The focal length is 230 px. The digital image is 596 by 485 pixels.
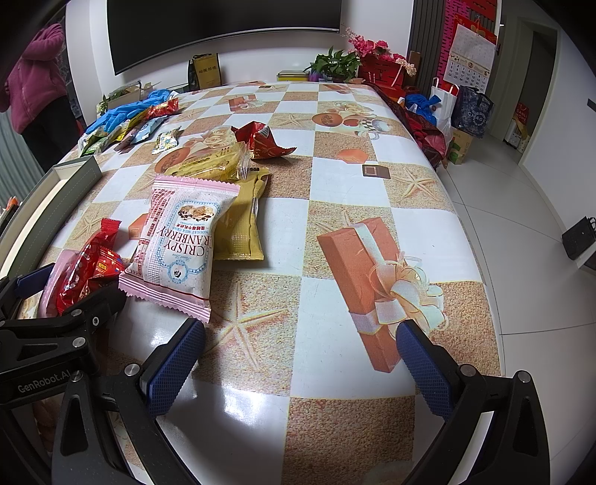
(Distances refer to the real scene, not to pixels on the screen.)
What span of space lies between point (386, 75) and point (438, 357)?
1.525 meters

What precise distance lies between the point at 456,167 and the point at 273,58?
1440mm

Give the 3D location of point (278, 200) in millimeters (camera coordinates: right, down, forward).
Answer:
(-17, -41, 168)

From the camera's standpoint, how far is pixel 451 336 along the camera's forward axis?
0.336 feet

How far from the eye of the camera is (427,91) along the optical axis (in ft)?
3.366

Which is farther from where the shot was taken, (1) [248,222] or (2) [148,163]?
(2) [148,163]

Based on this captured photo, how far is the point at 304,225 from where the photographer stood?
0.500 feet

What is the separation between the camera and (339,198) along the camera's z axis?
169 millimetres

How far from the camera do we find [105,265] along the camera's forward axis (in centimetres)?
11.0

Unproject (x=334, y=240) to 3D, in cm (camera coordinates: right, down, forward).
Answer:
(2.1, -0.9, 14.5)

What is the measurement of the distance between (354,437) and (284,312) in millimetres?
73

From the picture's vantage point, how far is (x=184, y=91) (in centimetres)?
113.5

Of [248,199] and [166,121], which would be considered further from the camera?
[166,121]

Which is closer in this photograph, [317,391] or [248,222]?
[317,391]

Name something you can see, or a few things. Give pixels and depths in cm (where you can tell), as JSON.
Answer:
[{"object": "magenta jacket", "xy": [34, 75]}, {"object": "pink-and-white cranberry packet", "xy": [179, 243], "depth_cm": 10.3}, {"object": "gold packet", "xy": [242, 220], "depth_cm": 13.3}]

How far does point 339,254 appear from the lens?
0.139m

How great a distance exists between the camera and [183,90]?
112.9 cm

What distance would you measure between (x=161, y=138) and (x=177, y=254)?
23.9cm
